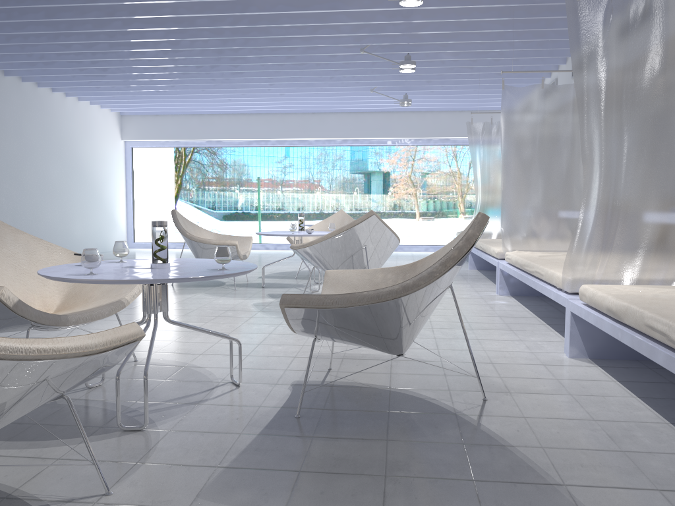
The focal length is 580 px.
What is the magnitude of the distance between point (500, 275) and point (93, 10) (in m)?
4.33

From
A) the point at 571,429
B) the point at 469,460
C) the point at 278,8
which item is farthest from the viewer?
the point at 278,8

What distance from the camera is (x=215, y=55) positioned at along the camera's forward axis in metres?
6.53

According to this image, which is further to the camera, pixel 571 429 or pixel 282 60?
pixel 282 60

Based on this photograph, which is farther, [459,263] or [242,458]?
[459,263]

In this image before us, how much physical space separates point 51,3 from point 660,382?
5185mm

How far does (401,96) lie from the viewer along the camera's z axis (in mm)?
9080

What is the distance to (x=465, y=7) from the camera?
5.20 metres

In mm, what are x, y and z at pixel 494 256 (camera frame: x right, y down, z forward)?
(1549, 36, 5784)

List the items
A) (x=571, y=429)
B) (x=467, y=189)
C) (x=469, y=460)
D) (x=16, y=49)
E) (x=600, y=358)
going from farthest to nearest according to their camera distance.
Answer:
(x=467, y=189) > (x=16, y=49) > (x=600, y=358) > (x=571, y=429) > (x=469, y=460)

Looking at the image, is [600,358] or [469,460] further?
[600,358]

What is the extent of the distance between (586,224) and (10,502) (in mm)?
2765

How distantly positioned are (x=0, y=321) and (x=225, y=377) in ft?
3.14

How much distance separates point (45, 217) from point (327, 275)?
7.04 meters

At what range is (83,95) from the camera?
29.2 feet

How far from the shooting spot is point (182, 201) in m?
12.5

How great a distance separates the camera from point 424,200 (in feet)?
39.3

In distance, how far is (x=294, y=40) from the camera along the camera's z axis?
239 inches

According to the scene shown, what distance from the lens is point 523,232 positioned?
17.1ft

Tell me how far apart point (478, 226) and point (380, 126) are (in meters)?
8.24

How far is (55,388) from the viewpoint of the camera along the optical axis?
136cm

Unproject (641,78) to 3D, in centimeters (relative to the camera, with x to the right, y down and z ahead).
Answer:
(153, -88, 295)

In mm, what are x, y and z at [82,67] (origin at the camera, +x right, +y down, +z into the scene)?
(-3078, -2242, 7062)
